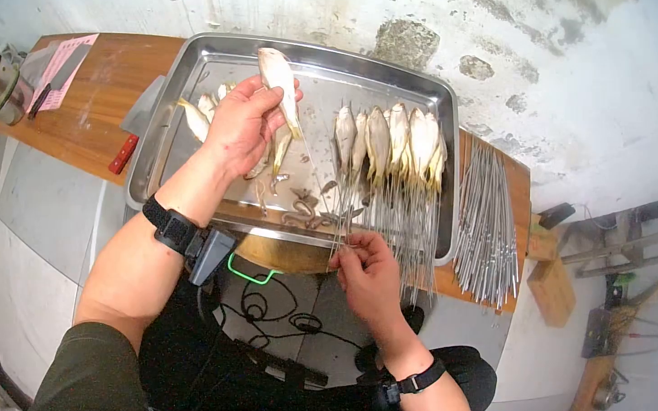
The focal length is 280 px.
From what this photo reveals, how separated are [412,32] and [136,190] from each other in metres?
0.589

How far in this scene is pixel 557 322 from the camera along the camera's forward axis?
911 mm

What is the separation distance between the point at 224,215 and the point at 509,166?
2.459 ft

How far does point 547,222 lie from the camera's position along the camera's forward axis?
0.879m

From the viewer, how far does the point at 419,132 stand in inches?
18.57

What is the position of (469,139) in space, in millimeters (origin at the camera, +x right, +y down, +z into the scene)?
(376, -180, 665)

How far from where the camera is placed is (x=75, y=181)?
0.716 meters

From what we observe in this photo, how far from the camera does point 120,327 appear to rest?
193 millimetres

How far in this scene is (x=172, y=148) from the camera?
469 mm

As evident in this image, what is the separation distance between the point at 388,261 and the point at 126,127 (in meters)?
0.619

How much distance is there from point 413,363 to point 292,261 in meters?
0.254

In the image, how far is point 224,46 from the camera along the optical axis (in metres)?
0.540

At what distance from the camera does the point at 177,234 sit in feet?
0.840

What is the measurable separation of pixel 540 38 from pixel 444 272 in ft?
1.735

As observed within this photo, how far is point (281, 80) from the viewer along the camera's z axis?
0.317 m

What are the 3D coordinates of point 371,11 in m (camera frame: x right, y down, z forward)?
(0.083, -0.369, 0.431)

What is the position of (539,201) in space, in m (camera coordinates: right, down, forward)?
(0.783, -0.027, 0.816)

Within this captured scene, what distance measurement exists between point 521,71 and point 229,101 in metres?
0.543
